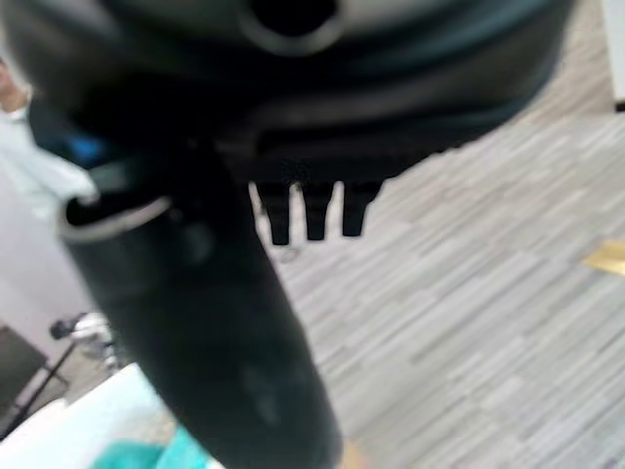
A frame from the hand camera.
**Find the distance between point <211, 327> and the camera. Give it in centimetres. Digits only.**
7.3

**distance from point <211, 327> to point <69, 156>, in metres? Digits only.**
0.049

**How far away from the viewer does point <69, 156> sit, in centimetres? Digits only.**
6.2

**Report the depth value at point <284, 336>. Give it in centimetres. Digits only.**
8.4

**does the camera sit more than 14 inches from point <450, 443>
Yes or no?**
Yes.

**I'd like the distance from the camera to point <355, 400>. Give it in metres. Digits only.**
0.811

